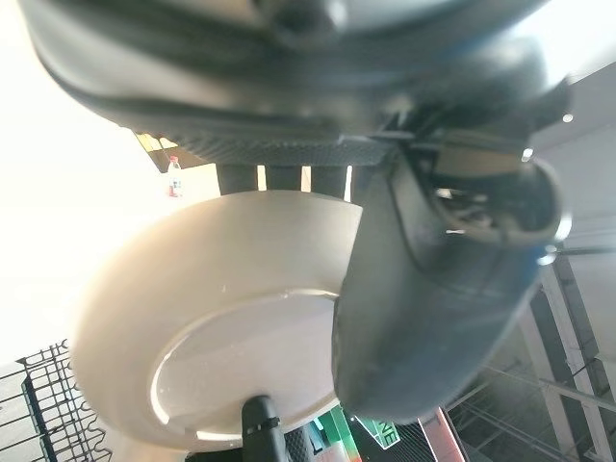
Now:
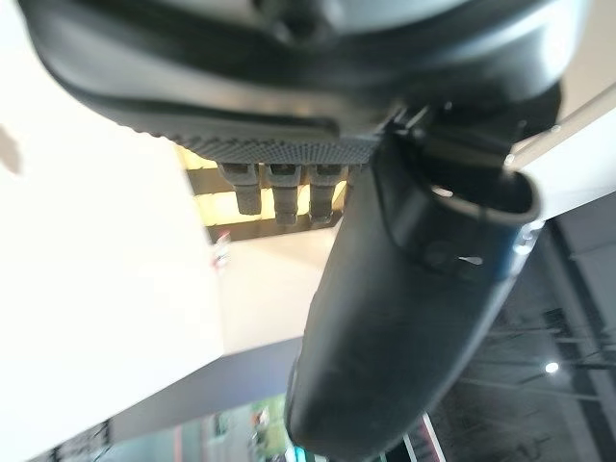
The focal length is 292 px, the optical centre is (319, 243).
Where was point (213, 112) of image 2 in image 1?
on the gripper
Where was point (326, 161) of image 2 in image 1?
on the gripper
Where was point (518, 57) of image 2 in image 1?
on the gripper
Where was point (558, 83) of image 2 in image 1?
on the gripper
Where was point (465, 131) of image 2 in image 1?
on the gripper
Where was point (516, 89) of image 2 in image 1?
on the gripper
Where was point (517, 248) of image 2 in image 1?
on the gripper
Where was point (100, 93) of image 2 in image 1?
on the gripper
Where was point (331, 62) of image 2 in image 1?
on the gripper
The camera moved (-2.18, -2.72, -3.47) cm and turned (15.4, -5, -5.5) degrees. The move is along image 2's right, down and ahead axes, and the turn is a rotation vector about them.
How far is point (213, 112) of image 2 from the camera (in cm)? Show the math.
Match in image 1: it moves with the camera, so can't triangulate
Depth by eye ≈ 5.2 cm
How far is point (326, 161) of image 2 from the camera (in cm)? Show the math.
Match in image 1: it moves with the camera, so can't triangulate
Depth by eye ≈ 7.3 cm
